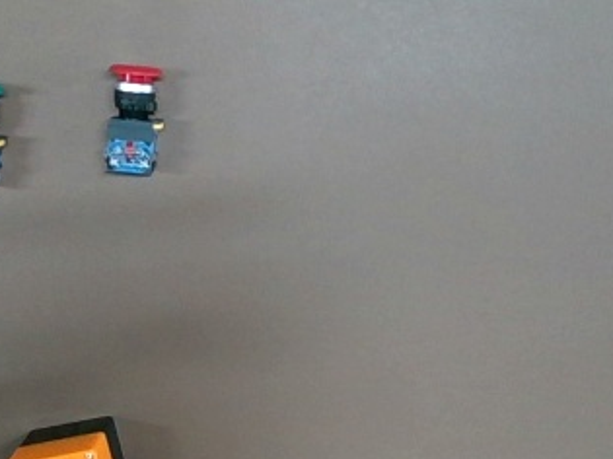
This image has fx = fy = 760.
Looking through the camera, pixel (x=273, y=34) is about 56.1 cm away.
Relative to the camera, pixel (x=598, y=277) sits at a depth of 60.3 cm.
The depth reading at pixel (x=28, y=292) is 58.7 cm.
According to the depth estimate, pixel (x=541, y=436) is 62.5 cm from the camera.
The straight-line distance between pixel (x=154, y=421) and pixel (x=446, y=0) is 40.0 cm.
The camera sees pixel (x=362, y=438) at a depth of 61.9 cm.
